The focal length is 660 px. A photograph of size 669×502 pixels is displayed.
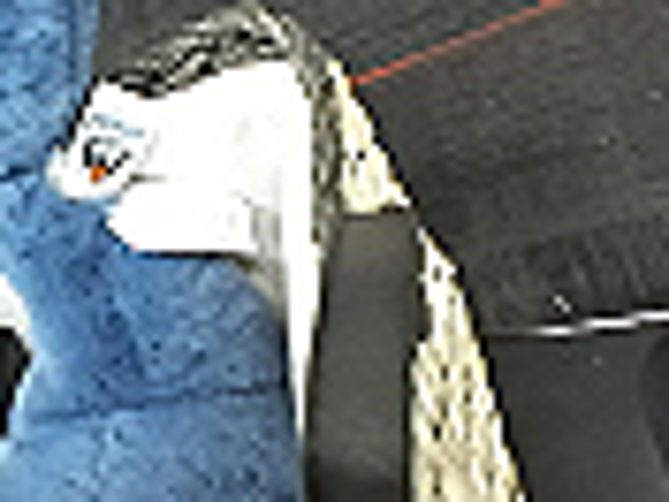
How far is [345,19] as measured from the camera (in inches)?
32.26

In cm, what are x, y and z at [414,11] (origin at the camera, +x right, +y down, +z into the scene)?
(9.0, -28.0, 79.4)

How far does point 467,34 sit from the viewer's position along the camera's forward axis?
77.3cm

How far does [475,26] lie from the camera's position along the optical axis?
0.77 meters

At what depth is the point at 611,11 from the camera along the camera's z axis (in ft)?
2.39

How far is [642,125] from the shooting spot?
27.98 inches

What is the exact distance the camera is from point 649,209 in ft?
2.30

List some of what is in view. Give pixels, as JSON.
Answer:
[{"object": "blue plush toy", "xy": [87, 300]}]

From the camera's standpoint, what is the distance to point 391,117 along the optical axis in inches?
30.90

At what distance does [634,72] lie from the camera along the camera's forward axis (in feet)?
2.35
